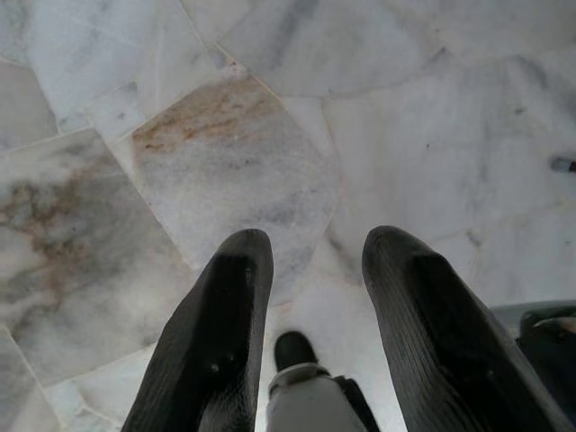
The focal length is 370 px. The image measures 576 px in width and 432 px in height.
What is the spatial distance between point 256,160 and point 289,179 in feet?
0.236

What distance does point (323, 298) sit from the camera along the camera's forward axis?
671 mm

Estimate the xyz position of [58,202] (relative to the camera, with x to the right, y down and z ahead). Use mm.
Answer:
(-436, -28, 684)

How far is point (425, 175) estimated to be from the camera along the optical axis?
71.4 cm

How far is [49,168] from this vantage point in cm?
69.3

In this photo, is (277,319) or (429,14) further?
(429,14)

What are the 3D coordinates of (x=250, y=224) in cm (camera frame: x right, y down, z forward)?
(-7.6, 1.5, 68.3)

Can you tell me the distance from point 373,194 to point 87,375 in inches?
24.03

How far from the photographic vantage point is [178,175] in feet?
2.278

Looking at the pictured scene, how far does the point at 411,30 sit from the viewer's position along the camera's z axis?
783 millimetres

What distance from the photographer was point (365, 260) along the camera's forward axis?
0.118 meters

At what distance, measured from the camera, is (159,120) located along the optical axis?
710 mm

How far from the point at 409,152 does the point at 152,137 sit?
0.501 meters

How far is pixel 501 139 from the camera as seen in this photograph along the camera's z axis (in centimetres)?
74.3

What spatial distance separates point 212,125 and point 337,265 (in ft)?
1.181

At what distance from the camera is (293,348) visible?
63.0 cm

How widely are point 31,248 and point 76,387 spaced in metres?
0.262

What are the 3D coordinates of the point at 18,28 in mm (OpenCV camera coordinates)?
(-556, -384, 745)

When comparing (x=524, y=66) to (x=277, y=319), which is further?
(x=524, y=66)

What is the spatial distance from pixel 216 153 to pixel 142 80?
0.213 m

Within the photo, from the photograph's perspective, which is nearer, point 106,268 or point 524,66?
point 106,268
